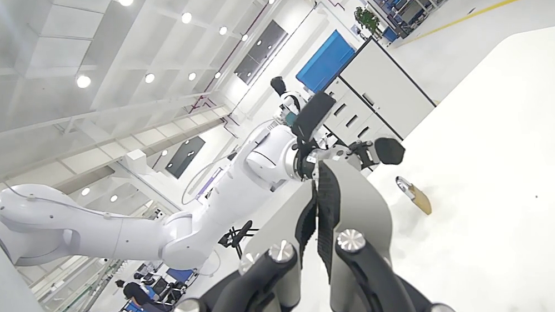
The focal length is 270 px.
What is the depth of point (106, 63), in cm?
352.8
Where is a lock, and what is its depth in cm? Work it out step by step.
Position in the image: (415, 192)
Edge pixels: (397, 177), (431, 211)
Size in the image = √((431 - 397)² + (211 - 177)²) = 48 px
True size ≈ 6.7 cm
Distance from the camera = focal length · true size / size in the image = 270 · 6.7 / 48 = 37.7 cm
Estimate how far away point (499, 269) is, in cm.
23.9
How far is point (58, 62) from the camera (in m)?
2.890
